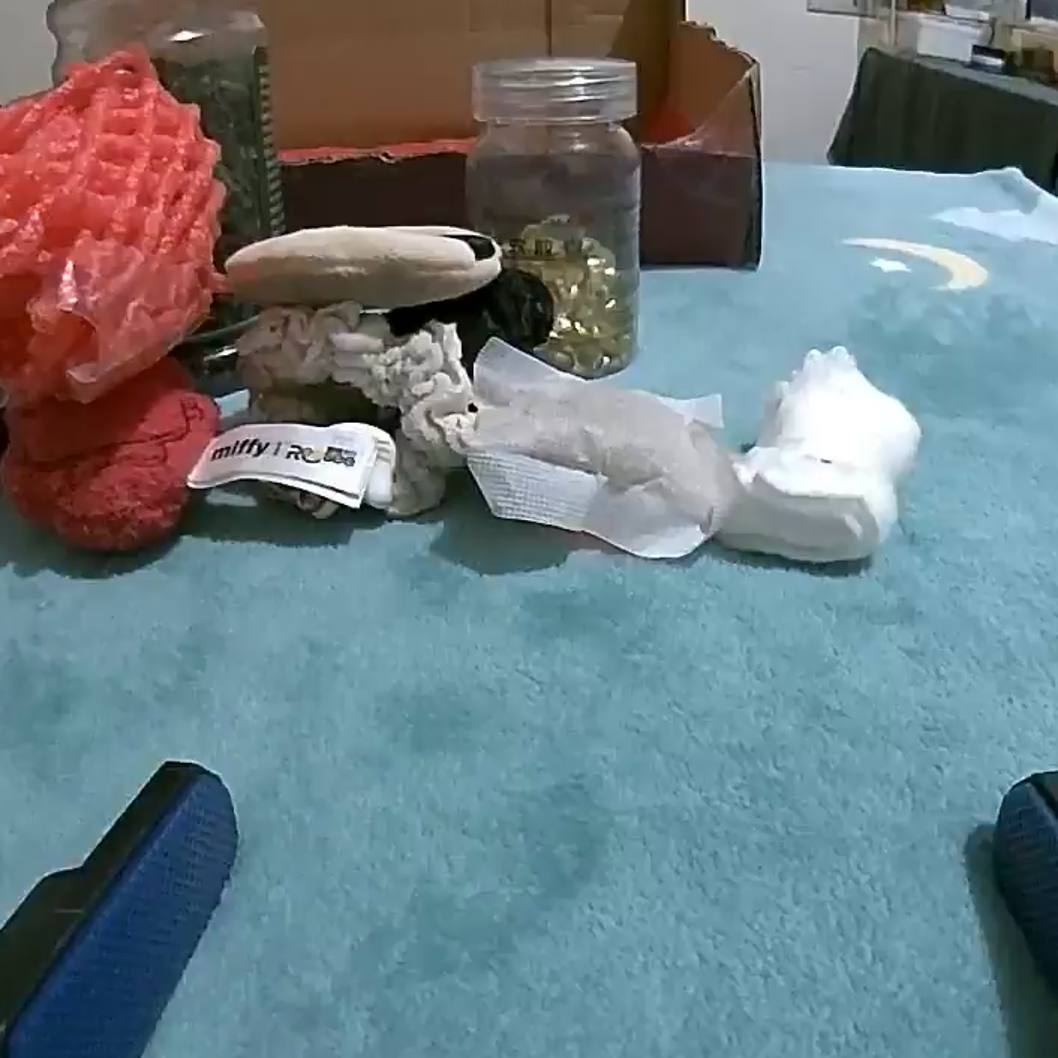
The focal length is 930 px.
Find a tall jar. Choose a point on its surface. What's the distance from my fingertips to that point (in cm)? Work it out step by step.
Where the fingertips would meet: pixel (617, 771), depth ≈ 12.9 cm
Tall jar: pixel (555, 164), depth ≈ 20.3 cm
Forward = object depth − fingertip depth = 20.3 − 12.9 = 7.4 cm
Right of the fingertips ≈ -1.4 cm
Down from the fingertips ≈ -11.7 cm
Straight-line distance = √(forward² + right² + down²) = √(7.4² + (-1.4)² + (-11.7)²) = 13.9 cm
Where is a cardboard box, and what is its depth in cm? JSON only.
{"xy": [379, 15], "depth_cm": 47.2}
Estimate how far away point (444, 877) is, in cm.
10.3
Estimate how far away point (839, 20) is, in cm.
126.2
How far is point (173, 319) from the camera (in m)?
0.142
